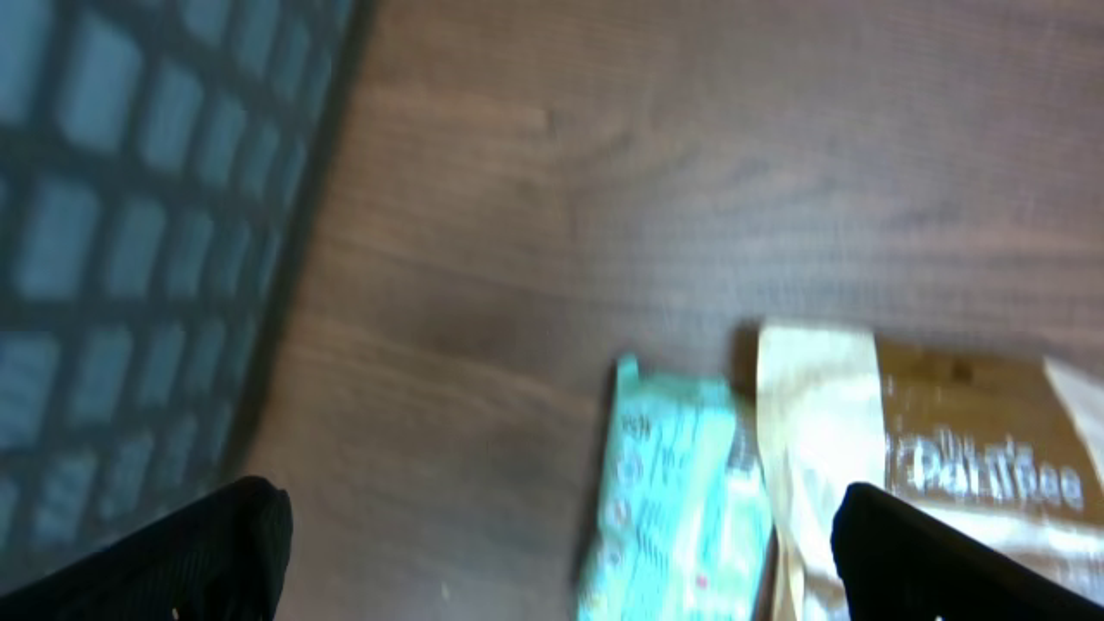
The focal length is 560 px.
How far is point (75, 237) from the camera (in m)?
0.13
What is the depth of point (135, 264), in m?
0.15
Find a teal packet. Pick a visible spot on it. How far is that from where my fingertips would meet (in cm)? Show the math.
Where the fingertips would meet: pixel (548, 510), depth ≈ 9.5 cm
Teal packet: pixel (673, 568), depth ≈ 23.1 cm
Ahead = object depth − fingertip depth = 23.1 − 9.5 = 13.6 cm
Right of the fingertips ≈ 5.0 cm
Down from the fingertips ≈ 7.2 cm
Distance = √(ahead² + right² + down²) = √(13.6² + 5.0² + 7.2²) = 16.2 cm
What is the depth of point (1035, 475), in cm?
19.0
